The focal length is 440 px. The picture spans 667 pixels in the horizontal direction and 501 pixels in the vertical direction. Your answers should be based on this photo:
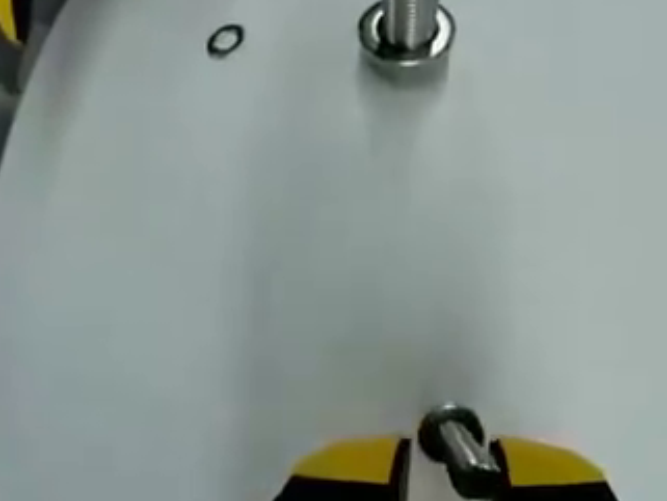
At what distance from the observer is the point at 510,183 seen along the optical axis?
147 mm

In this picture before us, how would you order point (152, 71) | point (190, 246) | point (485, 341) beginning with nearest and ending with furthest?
point (485, 341), point (190, 246), point (152, 71)

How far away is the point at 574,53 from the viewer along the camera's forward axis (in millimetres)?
156

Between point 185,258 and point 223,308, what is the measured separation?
25 mm

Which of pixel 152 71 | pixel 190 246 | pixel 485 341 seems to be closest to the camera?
pixel 485 341

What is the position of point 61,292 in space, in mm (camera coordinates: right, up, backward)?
(-122, -18, -168)

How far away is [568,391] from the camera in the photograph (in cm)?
12.8

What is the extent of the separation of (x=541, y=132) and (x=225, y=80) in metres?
0.131

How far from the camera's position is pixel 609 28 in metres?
0.156

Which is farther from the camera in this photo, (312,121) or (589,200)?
(312,121)

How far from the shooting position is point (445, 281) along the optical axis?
0.143m

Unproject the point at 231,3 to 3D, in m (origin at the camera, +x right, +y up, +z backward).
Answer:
(-0.055, 0.118, -0.188)

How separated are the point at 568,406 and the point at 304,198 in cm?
11.8

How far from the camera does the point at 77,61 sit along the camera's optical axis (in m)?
0.199

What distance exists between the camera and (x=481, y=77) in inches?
6.23

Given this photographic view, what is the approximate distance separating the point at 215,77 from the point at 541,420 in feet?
0.608

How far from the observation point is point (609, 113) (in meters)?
0.147

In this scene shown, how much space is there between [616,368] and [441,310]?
6.7 cm

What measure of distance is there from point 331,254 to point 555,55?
0.411 feet

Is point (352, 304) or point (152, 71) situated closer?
point (352, 304)

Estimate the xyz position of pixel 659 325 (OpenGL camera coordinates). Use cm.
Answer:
(11.7, -2.8, -12.7)

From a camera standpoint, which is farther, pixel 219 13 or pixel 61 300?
pixel 219 13

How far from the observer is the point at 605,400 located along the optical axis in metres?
0.125
